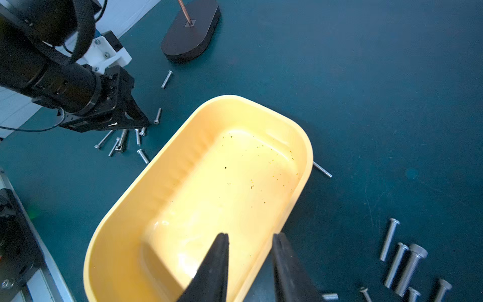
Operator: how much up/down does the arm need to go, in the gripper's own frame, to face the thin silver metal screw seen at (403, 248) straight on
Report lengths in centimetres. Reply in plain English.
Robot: Shift 7.9 cm down to line up.
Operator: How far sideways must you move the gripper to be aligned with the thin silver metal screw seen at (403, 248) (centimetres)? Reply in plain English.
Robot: That's 16.9 cm right.
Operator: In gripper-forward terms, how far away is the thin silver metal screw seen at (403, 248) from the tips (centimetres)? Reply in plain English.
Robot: About 5.5 cm, forward only.
